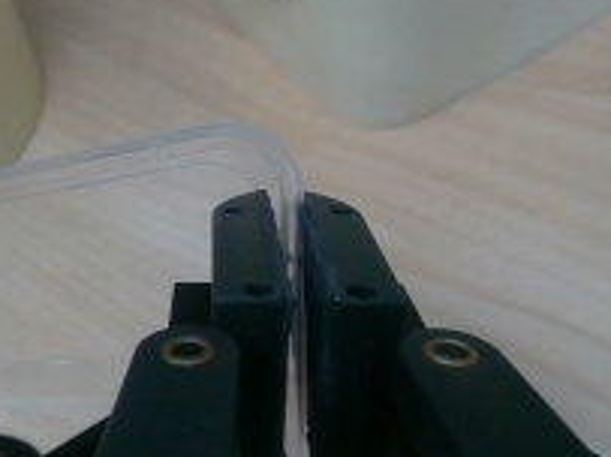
Operator: Tell me the distance between the spot at pixel <182, 79> and the spot at pixel <7, 323>. In inches, please.
Robot: 5 inches
Operator: Is the spot at pixel <182, 79> less than 20 inches away from where the picture was taken? Answer yes or no.
Robot: yes
Operator: Q: distance between the spot at pixel <374, 16> and the spot at pixel <486, 260>? In inches, please.
Robot: 3 inches
Operator: Looking at this photo, what's the depth of the spot at pixel <7, 323>? In inches, please.
Robot: 8 inches
Operator: Need depth of the spot at pixel <43, 7> from the camera. In inches, please.
Robot: 12 inches
